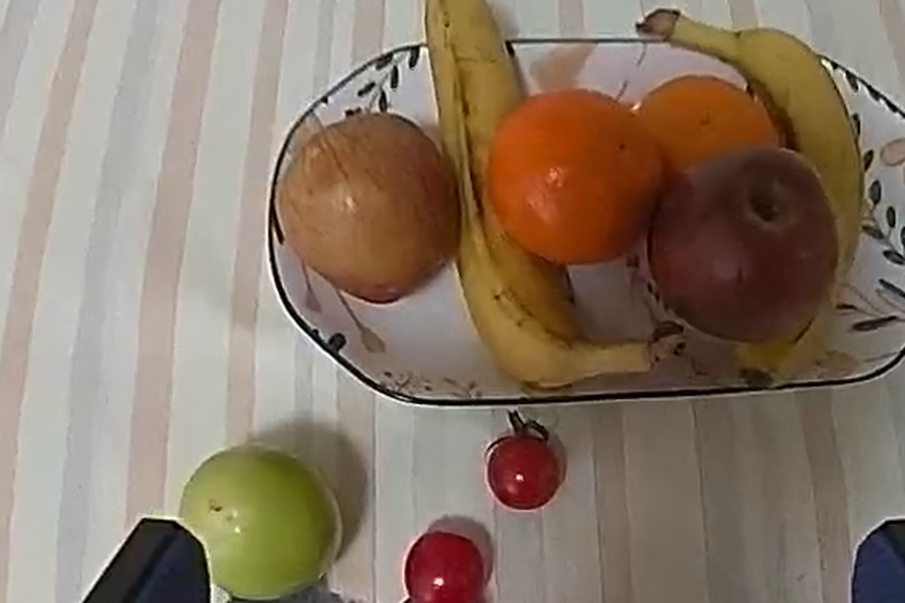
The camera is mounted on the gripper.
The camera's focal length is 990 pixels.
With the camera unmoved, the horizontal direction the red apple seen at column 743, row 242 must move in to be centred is left.
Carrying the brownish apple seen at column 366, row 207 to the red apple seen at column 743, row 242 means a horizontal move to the right in the frame.
